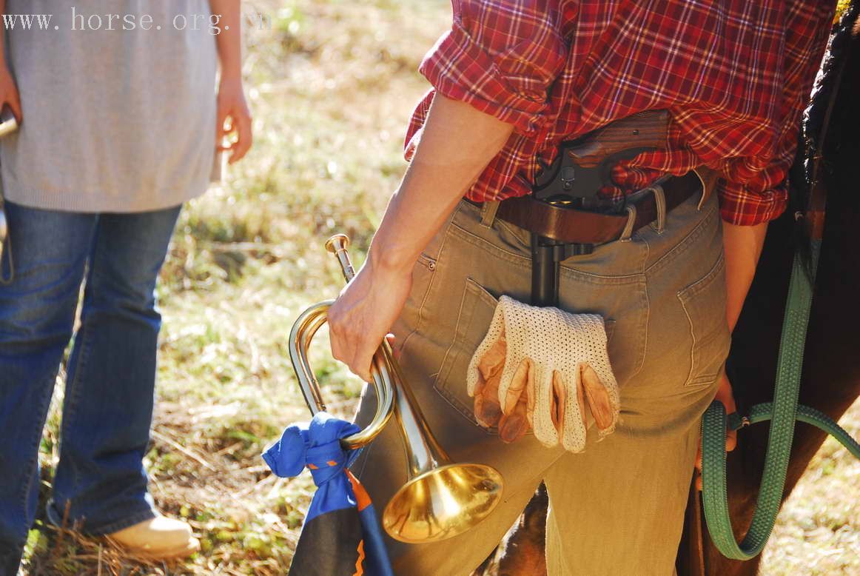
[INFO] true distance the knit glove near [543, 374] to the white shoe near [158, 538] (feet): 3.6
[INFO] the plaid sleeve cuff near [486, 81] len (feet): 0.5
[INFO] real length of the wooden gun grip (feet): 0.4
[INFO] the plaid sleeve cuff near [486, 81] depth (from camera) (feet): 4.6
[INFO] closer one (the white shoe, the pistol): pistol
